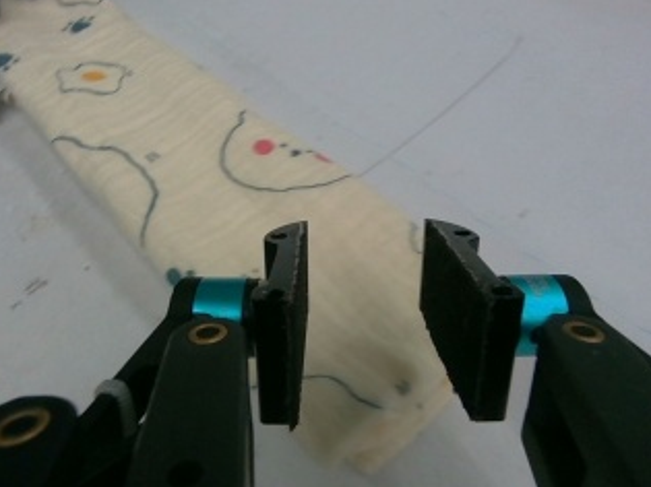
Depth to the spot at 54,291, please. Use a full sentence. Looking through the camera, the spot at 54,291 is about 168 mm away.
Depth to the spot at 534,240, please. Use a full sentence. Looking through the camera, the spot at 534,240 is about 153 mm away.
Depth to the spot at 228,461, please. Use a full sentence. Looking through the camera, the spot at 228,461 is about 45 mm away.
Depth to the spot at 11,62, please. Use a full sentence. Looking through the camera, the spot at 11,62 is about 207 mm away.
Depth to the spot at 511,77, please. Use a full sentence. Looking through the camera, the spot at 511,77 is about 195 mm away.
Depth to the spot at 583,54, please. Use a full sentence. Looking through the camera, the spot at 583,54 is about 197 mm away.
